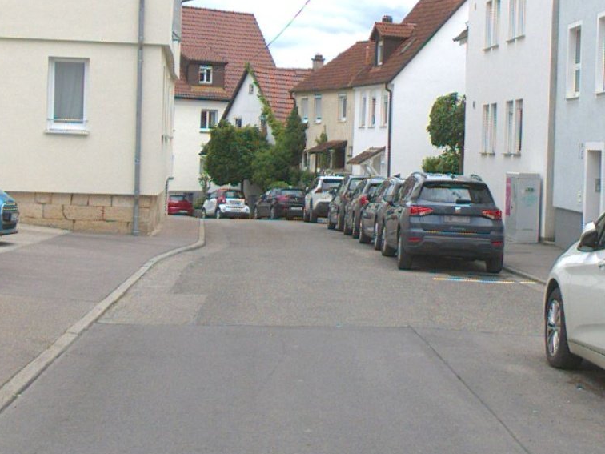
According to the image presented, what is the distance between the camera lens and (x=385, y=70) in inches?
2321

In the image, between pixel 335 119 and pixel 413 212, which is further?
pixel 335 119

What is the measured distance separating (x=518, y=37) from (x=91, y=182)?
11776mm

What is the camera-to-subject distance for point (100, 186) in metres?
26.7

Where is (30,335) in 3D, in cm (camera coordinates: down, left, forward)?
(89, 235, 1125)

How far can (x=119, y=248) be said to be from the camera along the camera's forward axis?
22.9 metres

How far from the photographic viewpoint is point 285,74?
75231 millimetres

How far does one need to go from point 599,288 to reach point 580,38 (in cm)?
1833

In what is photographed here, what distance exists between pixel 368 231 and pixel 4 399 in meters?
20.4

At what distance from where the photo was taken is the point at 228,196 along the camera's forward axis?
65.7 metres

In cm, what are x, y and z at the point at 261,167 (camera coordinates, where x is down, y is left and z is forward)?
(-302, 221, 6866)

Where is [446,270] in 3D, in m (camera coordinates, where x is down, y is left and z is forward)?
(0.67, -2.37, 21.24)

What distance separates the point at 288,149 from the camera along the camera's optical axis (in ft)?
224

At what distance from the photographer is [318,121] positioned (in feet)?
219

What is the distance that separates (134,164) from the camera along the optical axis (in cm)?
2672

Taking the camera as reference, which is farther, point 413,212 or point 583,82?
point 583,82

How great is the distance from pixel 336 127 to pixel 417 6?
695 cm

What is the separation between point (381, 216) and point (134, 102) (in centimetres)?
558

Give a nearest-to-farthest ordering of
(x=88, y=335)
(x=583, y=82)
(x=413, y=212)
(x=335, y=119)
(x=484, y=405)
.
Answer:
(x=484, y=405) < (x=88, y=335) < (x=413, y=212) < (x=583, y=82) < (x=335, y=119)

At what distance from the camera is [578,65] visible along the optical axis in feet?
88.3

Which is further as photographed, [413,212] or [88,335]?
[413,212]

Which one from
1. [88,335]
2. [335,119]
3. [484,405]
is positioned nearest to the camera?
[484,405]

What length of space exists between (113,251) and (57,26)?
649 centimetres
